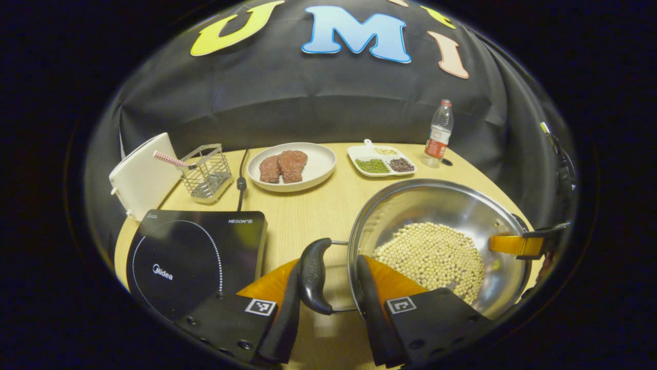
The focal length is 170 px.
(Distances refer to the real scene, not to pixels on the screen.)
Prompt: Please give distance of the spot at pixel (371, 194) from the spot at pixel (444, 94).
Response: 58.5 cm

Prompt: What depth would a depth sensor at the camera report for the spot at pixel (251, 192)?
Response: 33.8 cm

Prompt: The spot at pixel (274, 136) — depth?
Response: 51.0 cm

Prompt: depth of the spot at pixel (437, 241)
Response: 20.4 cm

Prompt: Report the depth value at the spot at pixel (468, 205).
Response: 20.7 cm

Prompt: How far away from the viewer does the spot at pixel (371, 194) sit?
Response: 33.2 cm

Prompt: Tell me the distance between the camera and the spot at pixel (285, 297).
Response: 8.0 cm

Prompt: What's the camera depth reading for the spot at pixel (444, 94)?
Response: 42.4 cm

